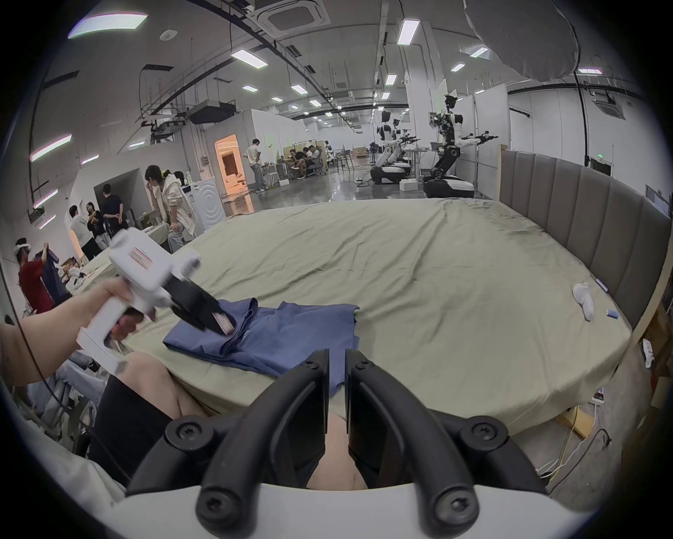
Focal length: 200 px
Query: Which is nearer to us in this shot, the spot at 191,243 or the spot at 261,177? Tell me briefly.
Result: The nearer one is the spot at 191,243.
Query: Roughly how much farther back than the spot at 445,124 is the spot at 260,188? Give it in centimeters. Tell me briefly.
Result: The spot at 260,188 is 427.6 centimeters farther back.
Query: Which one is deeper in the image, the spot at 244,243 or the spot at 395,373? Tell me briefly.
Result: The spot at 244,243 is more distant.
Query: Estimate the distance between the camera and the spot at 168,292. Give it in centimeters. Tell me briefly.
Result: Approximately 20.1 centimeters.
